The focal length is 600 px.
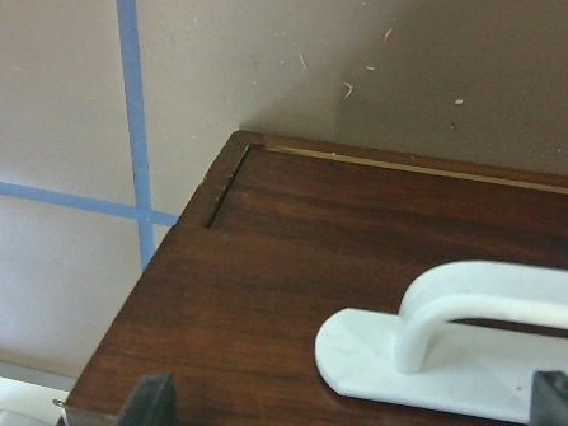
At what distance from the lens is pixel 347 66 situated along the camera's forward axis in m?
0.288

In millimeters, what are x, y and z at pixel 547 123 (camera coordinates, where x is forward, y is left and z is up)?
(281, -126, 43)

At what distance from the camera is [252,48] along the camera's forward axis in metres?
0.293

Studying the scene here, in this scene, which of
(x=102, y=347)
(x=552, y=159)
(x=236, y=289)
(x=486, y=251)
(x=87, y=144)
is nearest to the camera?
(x=102, y=347)

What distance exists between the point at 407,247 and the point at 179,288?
92mm

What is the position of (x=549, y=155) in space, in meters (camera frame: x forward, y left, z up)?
(0.290, -0.131, 0.028)

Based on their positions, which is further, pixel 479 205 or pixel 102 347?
pixel 479 205

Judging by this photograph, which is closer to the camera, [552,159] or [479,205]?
[479,205]

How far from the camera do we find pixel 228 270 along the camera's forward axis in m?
0.222

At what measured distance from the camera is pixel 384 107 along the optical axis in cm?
29.5

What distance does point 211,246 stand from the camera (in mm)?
234

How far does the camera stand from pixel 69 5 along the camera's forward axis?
0.990 ft

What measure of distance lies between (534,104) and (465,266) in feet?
0.468

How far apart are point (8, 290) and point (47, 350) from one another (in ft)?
0.211

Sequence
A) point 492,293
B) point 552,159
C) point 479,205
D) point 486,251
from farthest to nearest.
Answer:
1. point 552,159
2. point 479,205
3. point 486,251
4. point 492,293

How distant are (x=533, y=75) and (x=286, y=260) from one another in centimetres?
14.5

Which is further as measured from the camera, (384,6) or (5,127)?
(5,127)

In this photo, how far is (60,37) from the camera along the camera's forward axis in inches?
12.34

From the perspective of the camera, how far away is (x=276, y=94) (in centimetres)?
30.4

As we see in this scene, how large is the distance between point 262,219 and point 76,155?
158mm

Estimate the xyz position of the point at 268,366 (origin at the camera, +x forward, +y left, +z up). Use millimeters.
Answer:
(184, 5, -48)

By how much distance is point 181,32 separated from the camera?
297 millimetres

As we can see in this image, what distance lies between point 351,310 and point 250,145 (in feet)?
0.449
